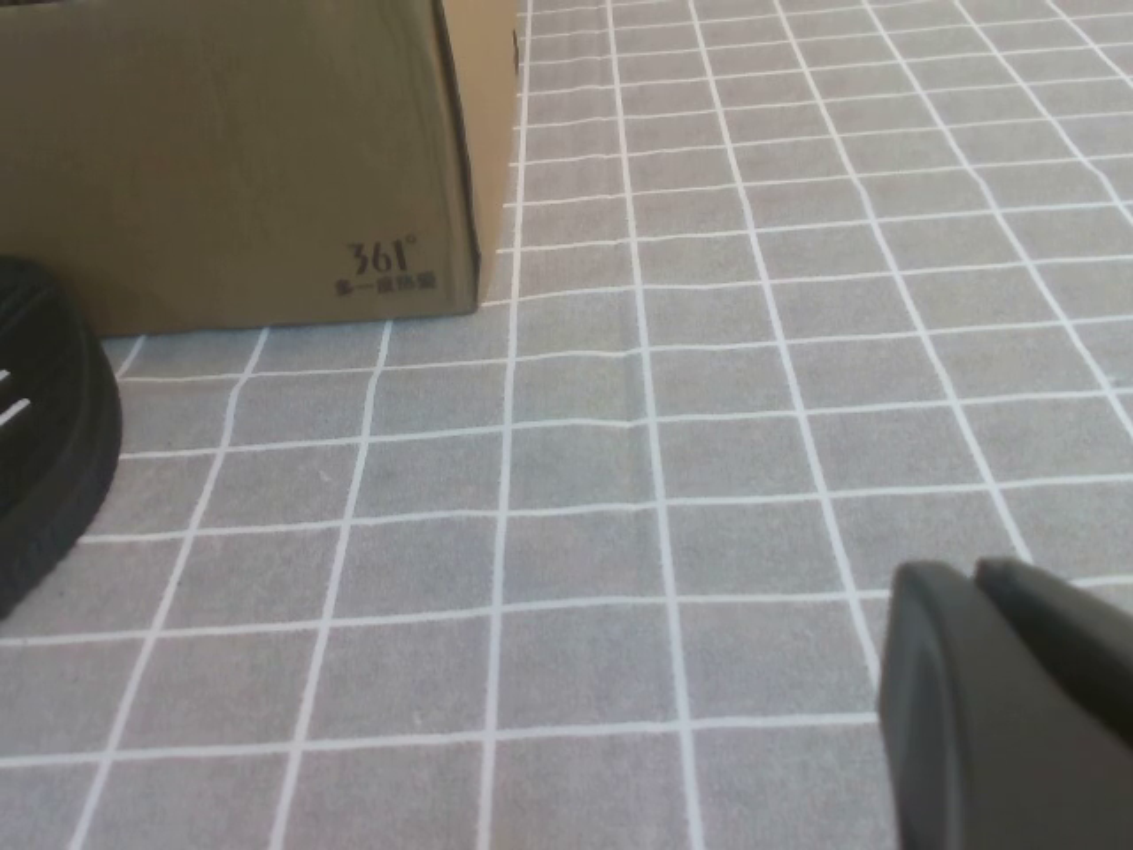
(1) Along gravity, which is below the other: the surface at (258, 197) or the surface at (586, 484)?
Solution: The surface at (586, 484)
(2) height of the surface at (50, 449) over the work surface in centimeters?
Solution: 1.9 centimeters
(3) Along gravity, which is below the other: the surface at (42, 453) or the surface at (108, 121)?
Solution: The surface at (42, 453)
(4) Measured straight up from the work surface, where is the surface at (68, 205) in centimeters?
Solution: 5.6 centimeters
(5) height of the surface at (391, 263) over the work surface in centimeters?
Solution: 2.5 centimeters
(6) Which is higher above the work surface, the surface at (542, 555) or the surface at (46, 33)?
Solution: The surface at (46, 33)
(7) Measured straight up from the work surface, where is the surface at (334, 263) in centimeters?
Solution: 2.7 centimeters
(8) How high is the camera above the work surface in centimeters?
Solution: 22.8 centimeters
